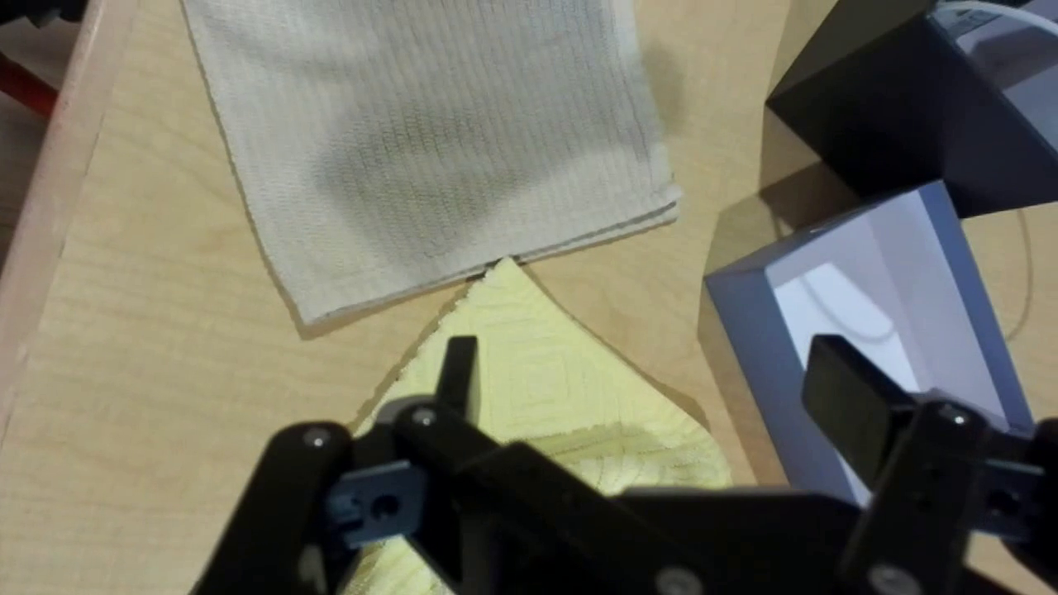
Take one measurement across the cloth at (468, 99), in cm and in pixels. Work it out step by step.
Physical size ≈ 21.8 cm
Edge pixels: (235, 165), (638, 51)
Size in pixels = √((638 - 235)² + (165 - 51)²) = 419 px
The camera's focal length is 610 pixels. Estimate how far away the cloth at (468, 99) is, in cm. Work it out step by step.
Depth = focal length · physical size / size in pixels = 610 · 21.8 / 419 = 31.7 cm
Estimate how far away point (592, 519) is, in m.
0.08
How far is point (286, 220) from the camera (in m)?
0.28
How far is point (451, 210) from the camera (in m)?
0.31
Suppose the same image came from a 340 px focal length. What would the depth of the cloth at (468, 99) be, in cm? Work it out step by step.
Depth = focal length · physical size / size in pixels = 340 · 21.8 / 419 = 17.7 cm
